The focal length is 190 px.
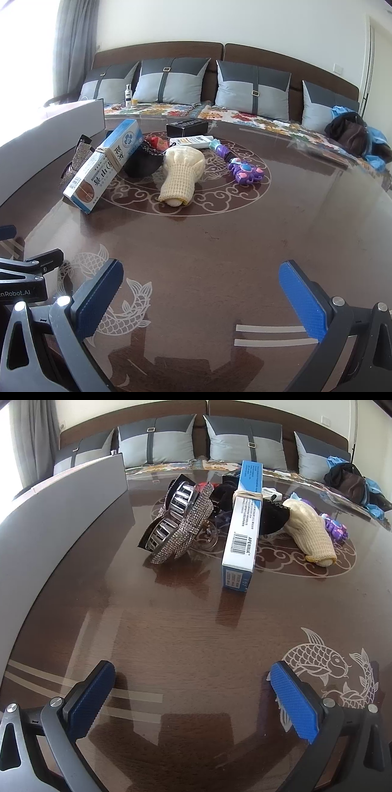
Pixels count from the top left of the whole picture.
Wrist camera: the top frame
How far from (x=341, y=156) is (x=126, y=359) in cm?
78.3

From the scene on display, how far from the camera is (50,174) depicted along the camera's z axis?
28.9cm

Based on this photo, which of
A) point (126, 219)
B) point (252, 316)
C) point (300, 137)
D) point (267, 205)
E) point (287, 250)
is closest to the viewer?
point (252, 316)

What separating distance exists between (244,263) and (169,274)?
76 mm

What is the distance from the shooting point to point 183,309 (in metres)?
0.134

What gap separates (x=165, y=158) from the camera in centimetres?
26.6

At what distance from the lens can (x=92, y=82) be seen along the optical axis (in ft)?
4.148

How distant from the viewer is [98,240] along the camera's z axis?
18.3 cm

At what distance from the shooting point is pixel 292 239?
205 millimetres

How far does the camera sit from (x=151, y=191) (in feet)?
0.859

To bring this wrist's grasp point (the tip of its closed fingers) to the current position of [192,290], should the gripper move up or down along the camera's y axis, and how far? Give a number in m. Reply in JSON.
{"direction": "down", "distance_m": 0.040}

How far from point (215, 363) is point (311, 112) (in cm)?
155.4

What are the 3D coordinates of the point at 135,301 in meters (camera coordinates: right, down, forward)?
(-0.053, 0.090, 0.135)

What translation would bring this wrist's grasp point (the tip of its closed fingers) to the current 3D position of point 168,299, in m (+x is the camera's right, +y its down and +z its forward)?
(-0.028, 0.044, 0.014)

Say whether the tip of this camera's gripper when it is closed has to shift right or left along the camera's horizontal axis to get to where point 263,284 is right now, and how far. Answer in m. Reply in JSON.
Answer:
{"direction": "right", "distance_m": 0.061}

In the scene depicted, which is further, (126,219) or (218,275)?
(126,219)

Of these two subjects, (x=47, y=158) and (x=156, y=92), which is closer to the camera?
(x=47, y=158)

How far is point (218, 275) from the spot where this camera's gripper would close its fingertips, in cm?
5.1

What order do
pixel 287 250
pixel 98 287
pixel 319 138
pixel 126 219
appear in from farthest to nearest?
pixel 319 138, pixel 126 219, pixel 287 250, pixel 98 287

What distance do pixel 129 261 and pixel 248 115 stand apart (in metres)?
1.237

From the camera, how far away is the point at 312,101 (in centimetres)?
109.5

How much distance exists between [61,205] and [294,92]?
1.610m

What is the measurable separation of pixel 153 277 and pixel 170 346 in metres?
0.067

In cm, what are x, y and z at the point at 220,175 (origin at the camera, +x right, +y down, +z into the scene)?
(4.1, -3.6, 31.3)

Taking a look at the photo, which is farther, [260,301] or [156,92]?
[156,92]

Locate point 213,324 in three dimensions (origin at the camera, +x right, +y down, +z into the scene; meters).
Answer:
(0.014, 0.104, 0.125)

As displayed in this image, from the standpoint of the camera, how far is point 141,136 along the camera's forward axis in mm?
264
